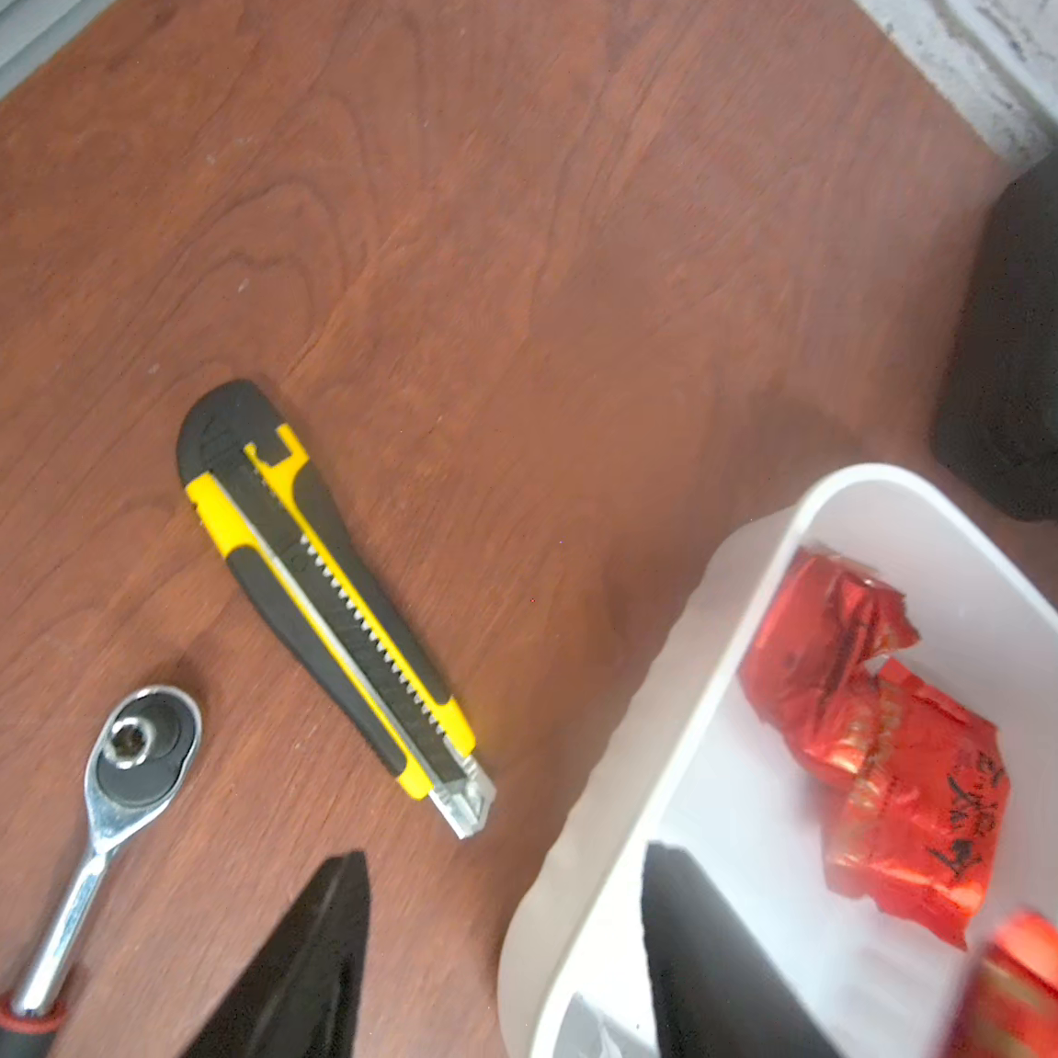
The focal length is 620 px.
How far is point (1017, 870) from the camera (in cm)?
24.6
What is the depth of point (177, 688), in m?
0.202
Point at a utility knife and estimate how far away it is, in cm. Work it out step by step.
Location: (328, 614)
Edges: (200, 399), (467, 835)
Size in the image = √((467 − 200)² + (835 − 399)²) = 511 px
Actual size ≈ 16.5 cm
Distance = focal length × actual size / size in the image = 620 × 16.5 / 511 = 20.0 cm
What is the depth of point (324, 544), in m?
0.208
